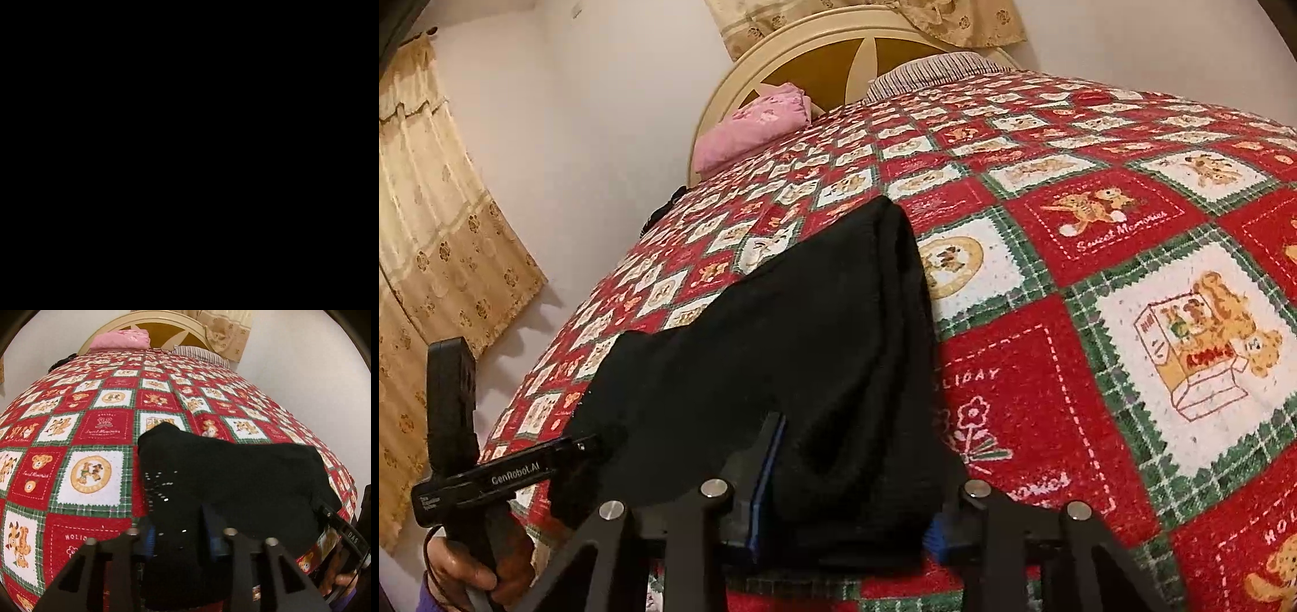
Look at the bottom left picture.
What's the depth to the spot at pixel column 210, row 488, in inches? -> 5.1 inches
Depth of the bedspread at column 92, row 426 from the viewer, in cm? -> 18.2 centimeters
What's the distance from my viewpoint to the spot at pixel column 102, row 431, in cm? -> 17.9 centimeters
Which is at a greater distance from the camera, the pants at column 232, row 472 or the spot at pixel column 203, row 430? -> the spot at pixel column 203, row 430
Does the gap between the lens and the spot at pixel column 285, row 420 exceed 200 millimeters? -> yes
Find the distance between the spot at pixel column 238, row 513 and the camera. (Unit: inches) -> 4.8 inches
